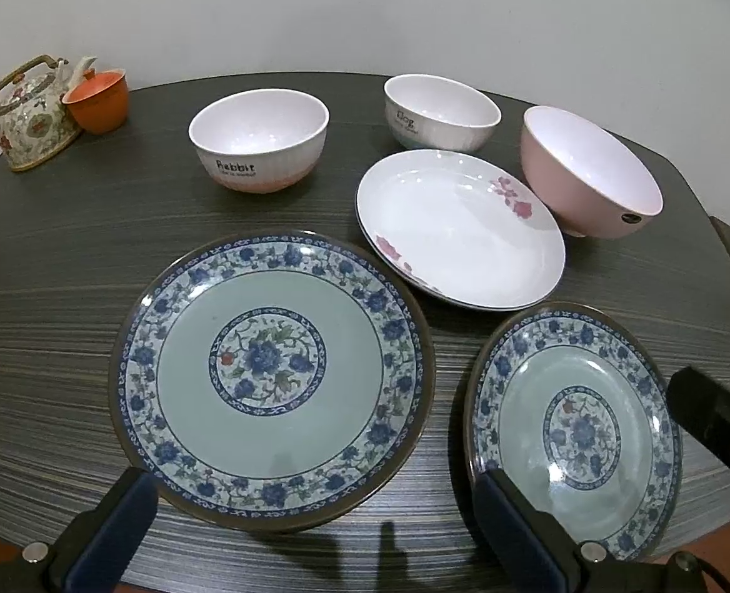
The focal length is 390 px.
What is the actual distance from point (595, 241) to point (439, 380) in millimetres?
242

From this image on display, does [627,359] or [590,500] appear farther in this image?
[627,359]

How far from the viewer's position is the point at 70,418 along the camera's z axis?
7.52 inches

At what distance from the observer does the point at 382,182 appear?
1.008 ft

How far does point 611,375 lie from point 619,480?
79 mm

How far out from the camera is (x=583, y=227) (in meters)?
0.291

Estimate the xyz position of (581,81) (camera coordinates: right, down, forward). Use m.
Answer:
(0.342, -0.343, 0.459)

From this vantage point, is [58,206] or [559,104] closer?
[58,206]

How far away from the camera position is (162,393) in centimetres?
20.3

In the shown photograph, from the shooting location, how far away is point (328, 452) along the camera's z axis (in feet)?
0.647

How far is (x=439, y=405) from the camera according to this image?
0.229 meters

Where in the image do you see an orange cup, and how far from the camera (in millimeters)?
(98, 98), 330 millimeters

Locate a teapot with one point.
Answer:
(30, 114)

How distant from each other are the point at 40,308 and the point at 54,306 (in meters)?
0.016

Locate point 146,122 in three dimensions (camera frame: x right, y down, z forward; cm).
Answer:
(-26.1, -23.1, 39.2)

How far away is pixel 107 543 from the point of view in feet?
0.190

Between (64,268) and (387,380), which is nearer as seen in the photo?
(387,380)

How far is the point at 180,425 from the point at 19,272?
0.814 ft

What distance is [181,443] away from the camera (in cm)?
18.8
